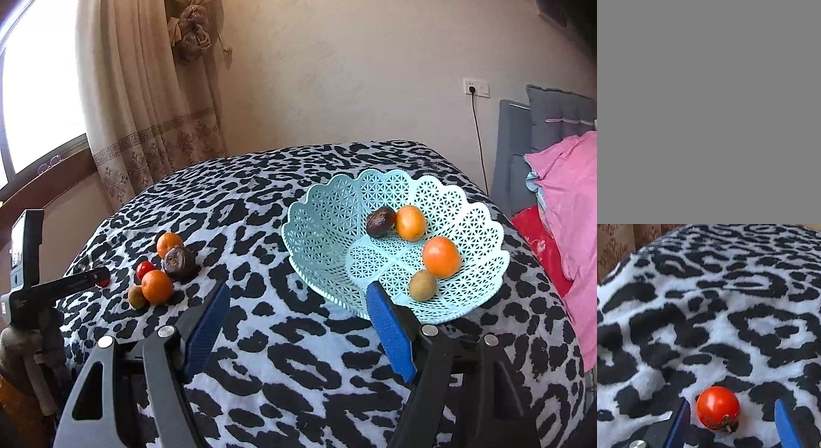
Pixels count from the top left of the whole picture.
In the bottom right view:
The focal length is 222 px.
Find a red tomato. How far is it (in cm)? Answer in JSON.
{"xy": [718, 409], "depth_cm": 12.5}
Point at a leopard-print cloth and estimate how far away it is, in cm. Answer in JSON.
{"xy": [735, 310], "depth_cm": 20.5}
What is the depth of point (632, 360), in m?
0.157
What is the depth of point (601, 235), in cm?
50.3
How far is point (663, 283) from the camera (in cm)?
21.8
